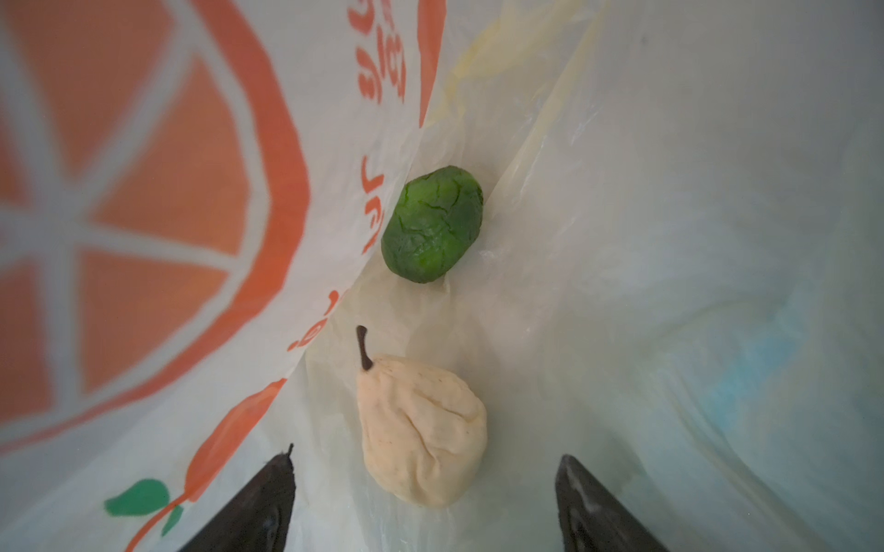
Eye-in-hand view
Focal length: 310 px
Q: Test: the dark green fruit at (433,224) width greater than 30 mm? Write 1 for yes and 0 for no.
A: 1
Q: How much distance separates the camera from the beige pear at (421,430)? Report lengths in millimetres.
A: 180 mm
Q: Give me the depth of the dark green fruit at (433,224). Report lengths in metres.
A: 0.202 m
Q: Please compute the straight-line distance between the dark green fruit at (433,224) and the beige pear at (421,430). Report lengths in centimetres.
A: 11.7 cm
